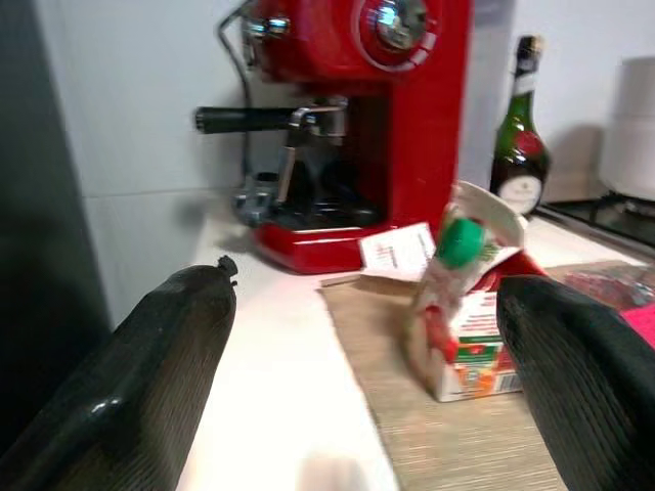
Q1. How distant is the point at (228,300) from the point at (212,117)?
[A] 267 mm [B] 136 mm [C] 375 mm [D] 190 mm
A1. [C]

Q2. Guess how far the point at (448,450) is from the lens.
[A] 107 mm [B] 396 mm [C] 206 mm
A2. [C]

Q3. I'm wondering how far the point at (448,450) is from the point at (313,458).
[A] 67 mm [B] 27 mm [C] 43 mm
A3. [A]

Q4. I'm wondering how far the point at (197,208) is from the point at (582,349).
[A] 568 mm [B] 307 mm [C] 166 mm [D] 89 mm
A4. [A]

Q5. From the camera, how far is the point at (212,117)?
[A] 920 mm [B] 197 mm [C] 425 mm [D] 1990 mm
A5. [C]

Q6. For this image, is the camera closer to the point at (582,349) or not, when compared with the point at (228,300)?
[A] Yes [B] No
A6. [A]

